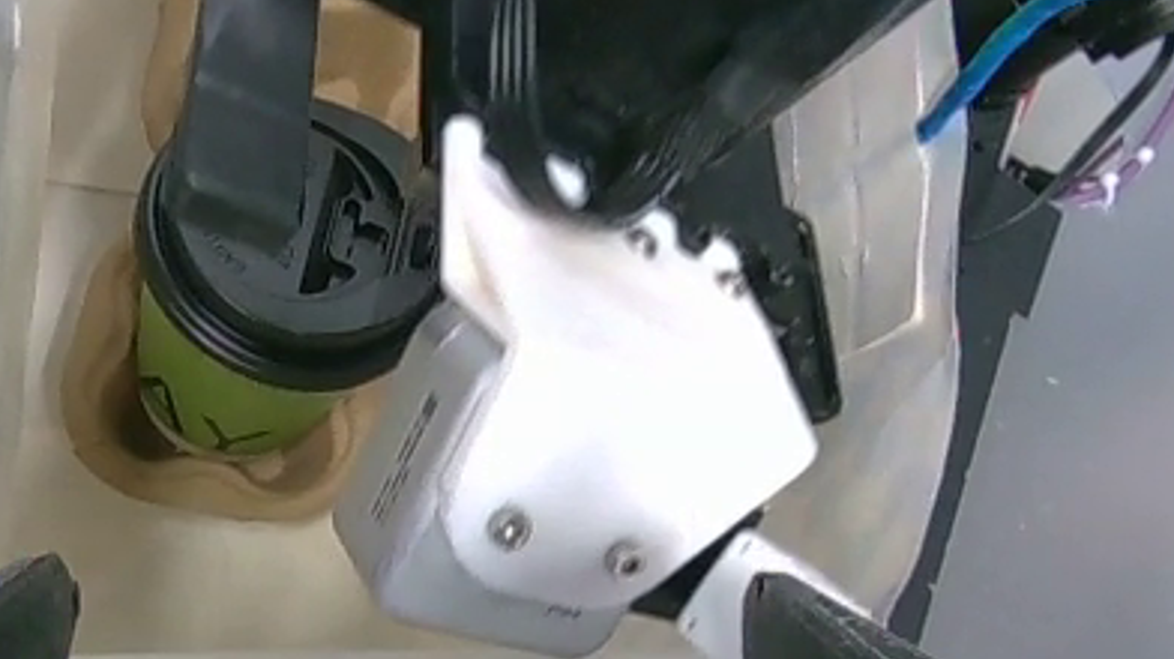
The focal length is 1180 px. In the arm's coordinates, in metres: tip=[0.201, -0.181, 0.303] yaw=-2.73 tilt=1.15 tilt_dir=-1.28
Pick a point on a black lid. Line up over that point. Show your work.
Black lid: at (321, 316)
Spot straight below the gripper: (390, 602)
Gap right in the picture ≈ 0.009 m, ignoring height (the point only appears left of the landing spot because of the viewpoint)
Gap up in the picture ≈ 0.094 m
Picture right, in the arm's axes = (cos(yaw), sin(yaw)) = (cos(-2.73), sin(-2.73)) = (-0.916, -0.400)
Picture up, in the arm's axes = (-sin(yaw), cos(yaw)) = (0.400, -0.916)
Move = gap right × picture right + gap up × picture up = 0.009 × (-0.916, -0.400) + 0.094 × (0.400, -0.916) = (0.029, -0.090) m
Goal = tip + move = (0.201, -0.181) + (0.029, -0.090) = (0.230, -0.271) m
Distance to move = √(0.029² + (-0.090)²) = 0.095 m
Lined up to begin with (within 0.02 m)? 0.095 ≥ 0.02, so no
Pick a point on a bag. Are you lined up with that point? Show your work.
Bag: at (55, 172)
Spot straight below the gripper: (390, 602)
Gap right in the picture ≈ -0.074 m
Gap up in the picture ≈ 0.192 m
Picture right, in the arm's axes = (cos(yaw), sin(yaw)) = (cos(-2.73), sin(-2.73)) = (-0.916, -0.400)
Picture up, in the arm's axes = (-sin(yaw), cos(yaw)) = (0.400, -0.916)
Move = gap right × picture right + gap up × picture up = -0.074 × (-0.916, -0.400) + 0.192 × (0.400, -0.916) = (0.145, -0.146) m
Goal = tip + move = (0.201, -0.181) + (0.145, -0.146) = (0.346, -0.327) m
Distance to move = √(0.145² + (-0.146)²) = 0.206 m
Lined up (within 0.02 m)? 0.206 ≥ 0.02, so no
